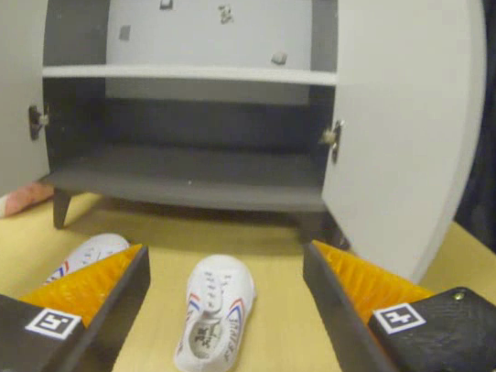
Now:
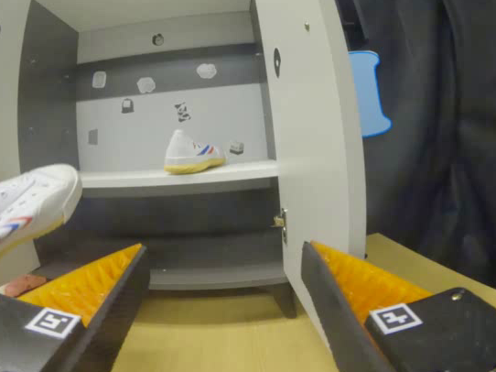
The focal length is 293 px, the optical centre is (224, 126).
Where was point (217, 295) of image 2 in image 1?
[236, 216]
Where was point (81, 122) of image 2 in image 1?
[114, 17]
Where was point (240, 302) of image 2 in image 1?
[260, 227]
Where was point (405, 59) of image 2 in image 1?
hidden
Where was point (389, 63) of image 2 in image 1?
hidden
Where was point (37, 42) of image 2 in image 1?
out of view
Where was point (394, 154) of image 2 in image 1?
hidden
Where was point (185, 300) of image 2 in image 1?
[202, 219]
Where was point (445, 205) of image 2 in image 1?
hidden
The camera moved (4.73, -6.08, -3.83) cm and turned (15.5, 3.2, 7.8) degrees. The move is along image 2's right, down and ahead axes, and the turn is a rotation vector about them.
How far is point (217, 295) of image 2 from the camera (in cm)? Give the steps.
In image 1: (236, 216)
Lens distortion: too large to triangulate
Estimated depth: about 53.1 cm
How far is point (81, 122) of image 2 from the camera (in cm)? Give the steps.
In image 1: (114, 17)
Lens distortion: too large to triangulate
Estimated depth: about 78.4 cm
